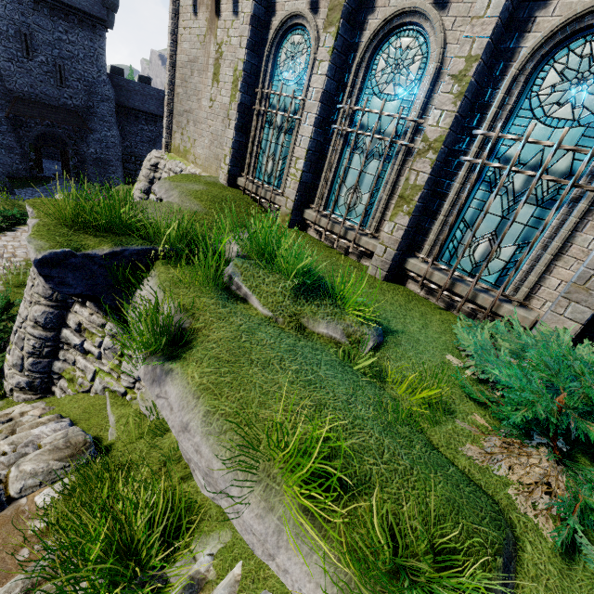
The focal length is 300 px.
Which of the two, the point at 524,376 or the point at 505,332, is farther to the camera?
the point at 505,332

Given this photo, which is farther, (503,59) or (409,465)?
(503,59)

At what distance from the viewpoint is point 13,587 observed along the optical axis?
9.05 feet

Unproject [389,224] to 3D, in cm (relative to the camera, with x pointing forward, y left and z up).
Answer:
(593, -184, 145)

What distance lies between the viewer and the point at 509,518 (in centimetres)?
259

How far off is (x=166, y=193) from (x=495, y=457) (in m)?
8.50

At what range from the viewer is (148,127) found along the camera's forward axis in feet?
115

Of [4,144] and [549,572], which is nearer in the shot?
[549,572]

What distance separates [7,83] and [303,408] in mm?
38218

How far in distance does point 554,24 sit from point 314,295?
504 centimetres

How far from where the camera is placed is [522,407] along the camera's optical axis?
112 inches

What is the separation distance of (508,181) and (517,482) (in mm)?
4463

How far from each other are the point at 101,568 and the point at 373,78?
843cm

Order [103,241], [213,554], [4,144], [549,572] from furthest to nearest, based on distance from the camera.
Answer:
1. [4,144]
2. [103,241]
3. [213,554]
4. [549,572]

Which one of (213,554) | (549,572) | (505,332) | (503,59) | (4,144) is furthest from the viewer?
(4,144)

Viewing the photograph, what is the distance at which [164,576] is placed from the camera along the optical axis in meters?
2.68

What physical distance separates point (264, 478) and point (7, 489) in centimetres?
342

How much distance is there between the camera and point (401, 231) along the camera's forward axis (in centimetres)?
579

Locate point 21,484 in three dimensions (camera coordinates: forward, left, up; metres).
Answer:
(3.57, 3.31, -2.26)

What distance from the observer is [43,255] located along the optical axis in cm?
376

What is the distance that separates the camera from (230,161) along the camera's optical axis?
9.04m

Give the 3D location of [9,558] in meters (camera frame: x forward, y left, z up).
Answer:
(2.95, 2.85, -2.59)

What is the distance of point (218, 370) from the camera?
3092mm
